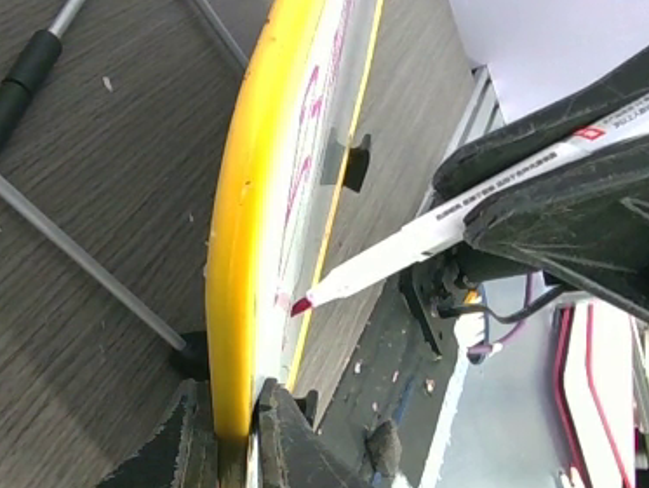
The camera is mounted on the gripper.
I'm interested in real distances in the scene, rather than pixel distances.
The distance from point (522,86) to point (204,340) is 597 mm.
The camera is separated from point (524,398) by 679 mm.
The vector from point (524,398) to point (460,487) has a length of 214 mm.
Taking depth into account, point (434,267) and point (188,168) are 251 mm apart.
